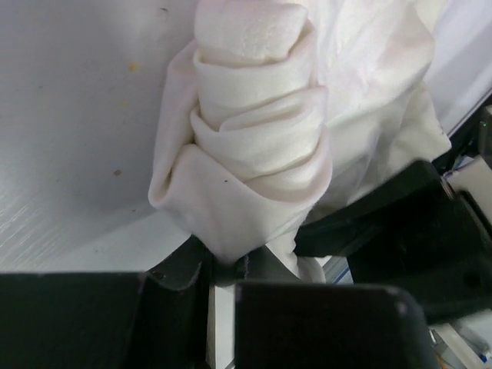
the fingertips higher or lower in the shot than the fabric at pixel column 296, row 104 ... lower
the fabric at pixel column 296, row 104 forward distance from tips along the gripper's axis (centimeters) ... 0.8
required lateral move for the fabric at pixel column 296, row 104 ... right
